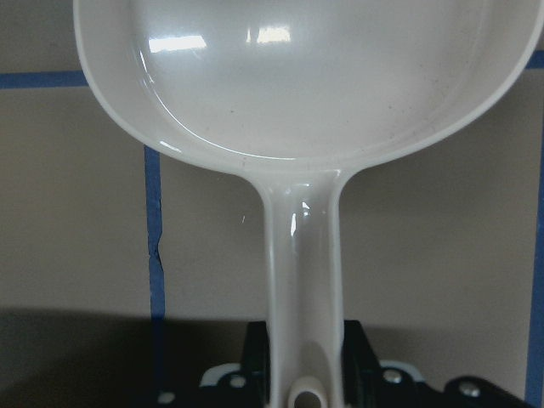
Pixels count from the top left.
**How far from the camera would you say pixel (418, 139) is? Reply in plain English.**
Depth: 17.2 cm.

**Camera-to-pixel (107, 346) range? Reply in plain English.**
Roughly 27.0 cm.

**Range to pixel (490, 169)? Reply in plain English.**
Roughly 23.0 cm.

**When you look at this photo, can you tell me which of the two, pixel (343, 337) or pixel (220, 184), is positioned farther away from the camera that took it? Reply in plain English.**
Pixel (220, 184) is further.

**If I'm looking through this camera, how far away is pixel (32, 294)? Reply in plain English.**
Maybe 27.4 cm.

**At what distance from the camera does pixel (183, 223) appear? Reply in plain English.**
I'd say 25.6 cm.

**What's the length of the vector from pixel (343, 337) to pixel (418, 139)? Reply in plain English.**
About 9.0 cm.

